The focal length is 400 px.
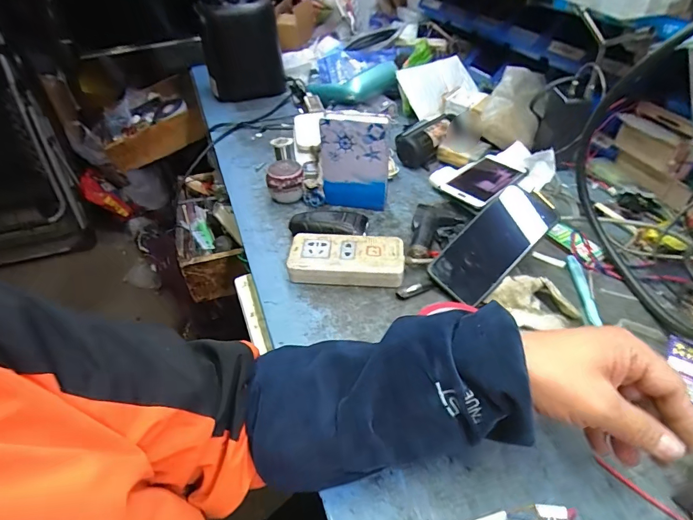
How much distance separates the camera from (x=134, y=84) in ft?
4.519

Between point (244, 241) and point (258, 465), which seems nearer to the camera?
point (258, 465)

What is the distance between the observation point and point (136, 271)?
5.625 feet

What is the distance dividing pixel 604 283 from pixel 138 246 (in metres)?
1.805

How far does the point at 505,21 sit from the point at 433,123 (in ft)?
0.917

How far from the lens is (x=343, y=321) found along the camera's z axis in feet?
1.592

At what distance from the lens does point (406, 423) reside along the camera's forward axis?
0.940 ft

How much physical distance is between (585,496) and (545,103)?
0.582 m

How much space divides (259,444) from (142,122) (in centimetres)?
120.0

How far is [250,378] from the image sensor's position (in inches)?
13.29

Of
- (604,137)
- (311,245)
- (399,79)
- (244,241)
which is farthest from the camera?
(399,79)

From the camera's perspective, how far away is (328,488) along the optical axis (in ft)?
1.139

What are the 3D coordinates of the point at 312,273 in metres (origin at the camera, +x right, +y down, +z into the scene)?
(-0.043, 0.018, 0.515)

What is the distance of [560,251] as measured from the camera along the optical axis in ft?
1.824

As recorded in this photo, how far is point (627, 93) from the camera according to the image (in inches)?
23.63

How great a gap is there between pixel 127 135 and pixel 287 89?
1.793 ft

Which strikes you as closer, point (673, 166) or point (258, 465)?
point (258, 465)

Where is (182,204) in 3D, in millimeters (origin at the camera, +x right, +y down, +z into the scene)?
(-331, -113, 814)

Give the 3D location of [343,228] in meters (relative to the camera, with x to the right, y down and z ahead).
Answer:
(-0.005, -0.044, 0.564)

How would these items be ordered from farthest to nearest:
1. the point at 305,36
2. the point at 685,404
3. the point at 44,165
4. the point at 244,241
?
the point at 44,165, the point at 305,36, the point at 244,241, the point at 685,404

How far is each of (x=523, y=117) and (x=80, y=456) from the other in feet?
2.441

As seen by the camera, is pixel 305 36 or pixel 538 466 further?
pixel 305 36

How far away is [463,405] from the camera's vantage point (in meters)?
0.277
